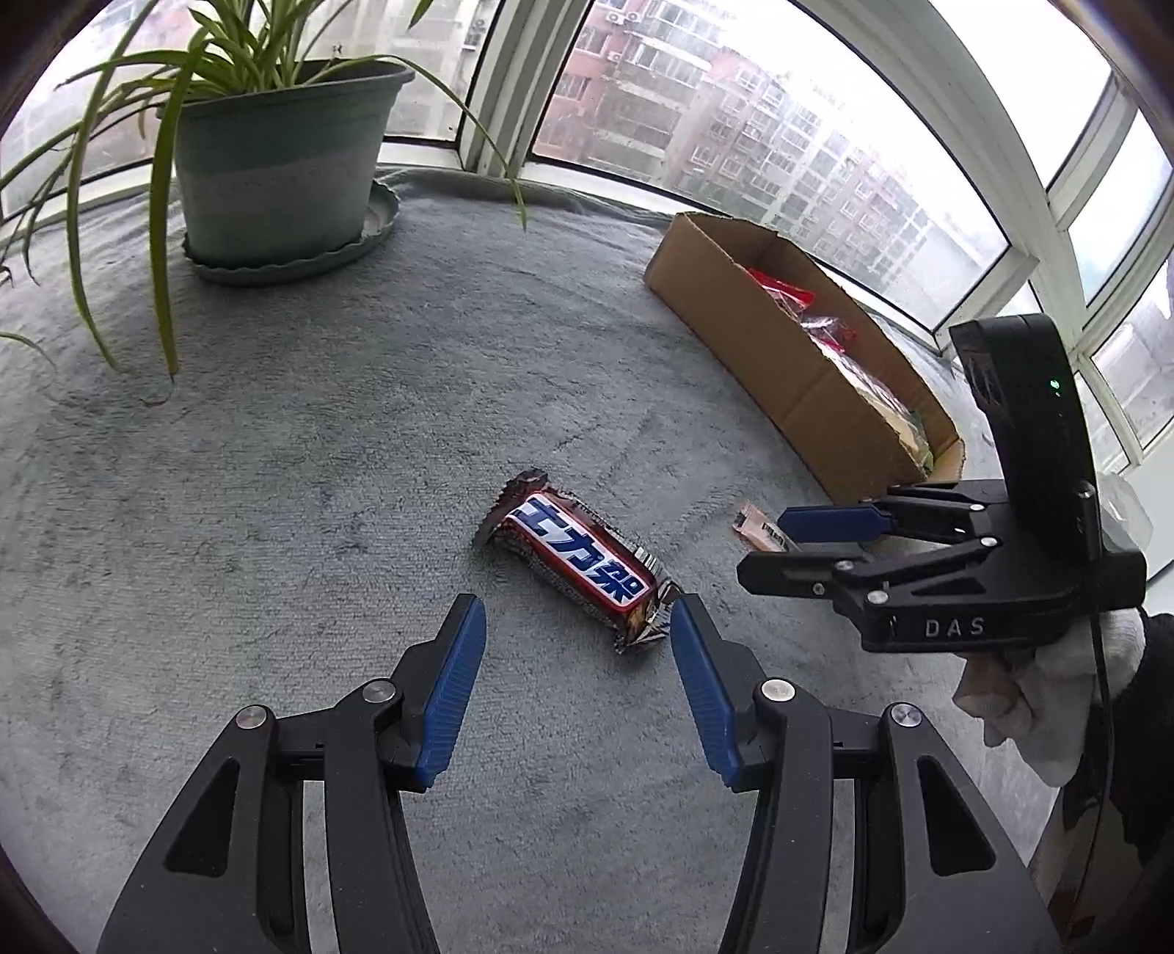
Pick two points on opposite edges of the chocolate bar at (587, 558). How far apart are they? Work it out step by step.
Real size ≈ 2.8 cm
Opposite edges: (563, 591), (611, 527)
Size in pixels = √((611 - 563)² + (591 - 527)²) = 80 px
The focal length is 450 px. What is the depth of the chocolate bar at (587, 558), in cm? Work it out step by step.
Depth = focal length × real size / size in pixels = 450 × 2.8 / 80 = 15.8 cm
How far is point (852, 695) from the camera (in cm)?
17.9
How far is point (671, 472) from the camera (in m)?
0.211
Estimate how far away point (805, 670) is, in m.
0.177
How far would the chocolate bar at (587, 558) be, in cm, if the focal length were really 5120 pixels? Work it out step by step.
Depth = focal length × real size / size in pixels = 5120 × 2.8 / 80 = 179.2 cm
